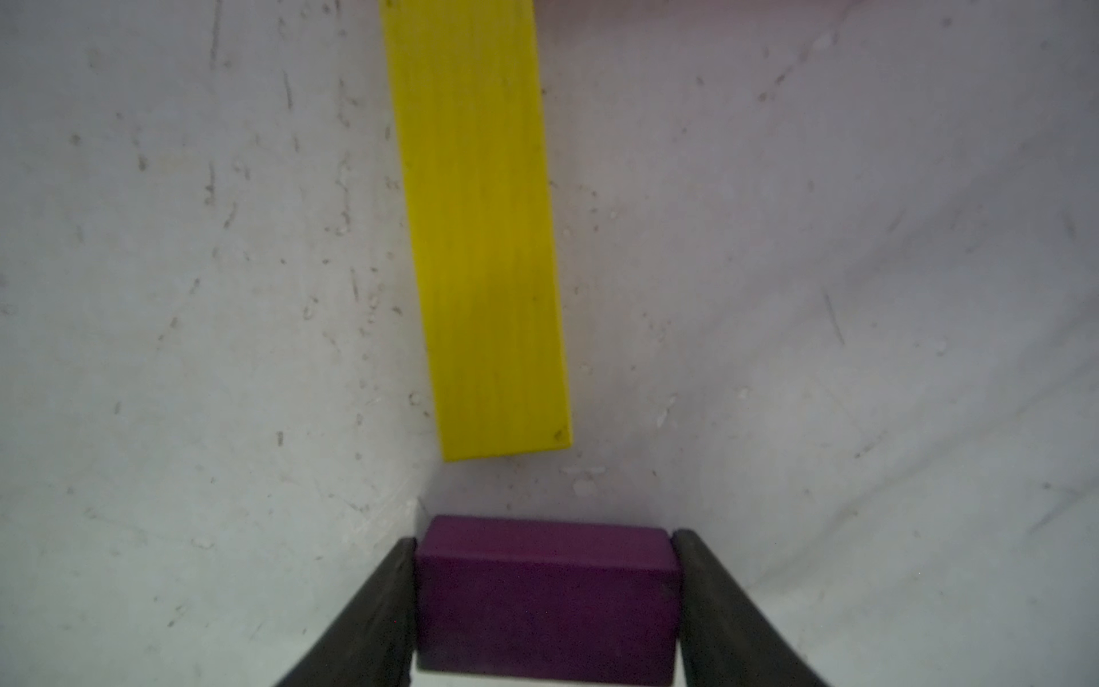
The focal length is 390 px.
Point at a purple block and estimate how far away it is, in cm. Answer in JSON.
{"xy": [540, 599], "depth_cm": 8.3}
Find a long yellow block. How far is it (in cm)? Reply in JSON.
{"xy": [459, 46], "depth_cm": 7.5}
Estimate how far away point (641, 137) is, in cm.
9.0
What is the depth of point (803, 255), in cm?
9.5
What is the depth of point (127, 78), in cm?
8.4
